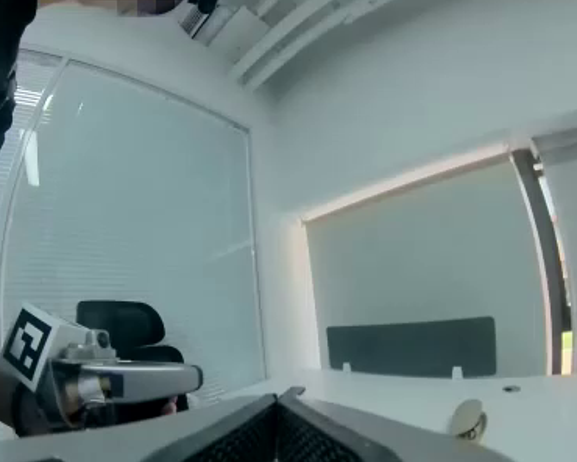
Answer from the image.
Which is nearer in depth, pixel (105, 395) or pixel (147, 86)?
A. pixel (105, 395) B. pixel (147, 86)
A
Which is nearer in depth, pixel (94, 392) or pixel (342, 122)?
A. pixel (342, 122) B. pixel (94, 392)
B
Which is nearer in depth, pixel (410, 420) or pixel (342, 220)?
A. pixel (342, 220) B. pixel (410, 420)
B
How far is pixel (423, 398) from me, looking through this camera?
A. 104.7 cm B. 64.3 cm
B
